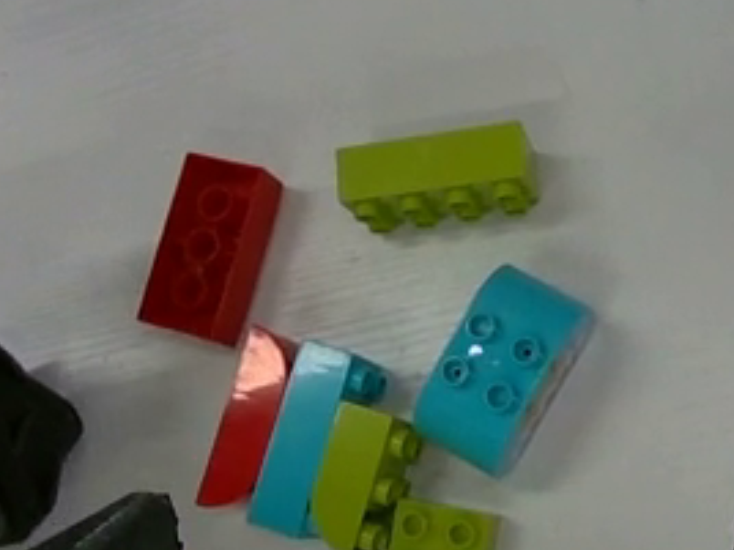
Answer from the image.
- With the gripper opened to 0.01 metres, will the lime green brick at <450, 173> fit between the fingers? (Y/N)
- N
- How far back from the lens is the lime green brick at <450, 173>? Answer in metres. Roughly is fine. Tell me briefly.
- The lime green brick at <450, 173> appears at a camera distance of 0.35 metres.
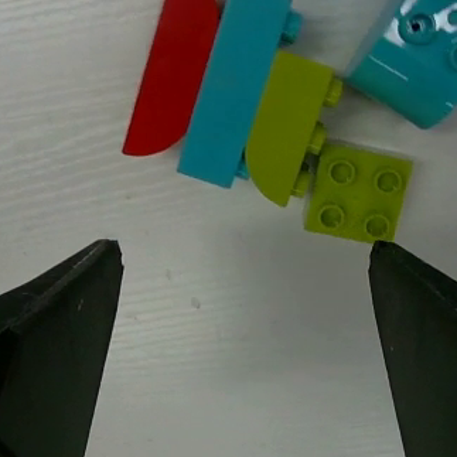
- With the gripper opened to 0.01 metres, will the lime green lego at <286, 132> fit between the fingers? (Y/N)
- N
- How far back from the lens is the lime green lego at <286, 132>? Answer in metres. Roughly is fine. Tell me briefly.
- The lime green lego at <286, 132> appears at a camera distance of 0.18 metres.
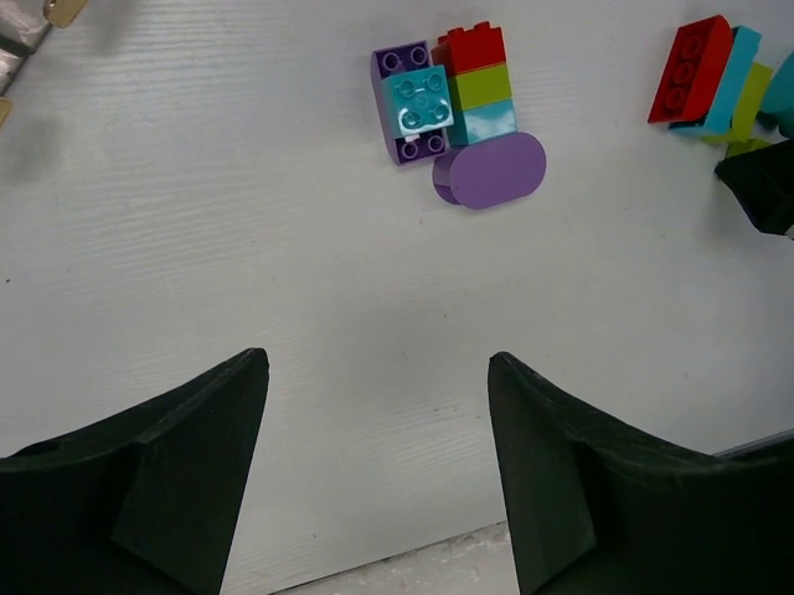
- How far back from the lens is the lime green brick at <480, 87>? Answer in metres. Roughly is fine. Tell me briefly.
- The lime green brick at <480, 87> appears at a camera distance of 0.27 metres.
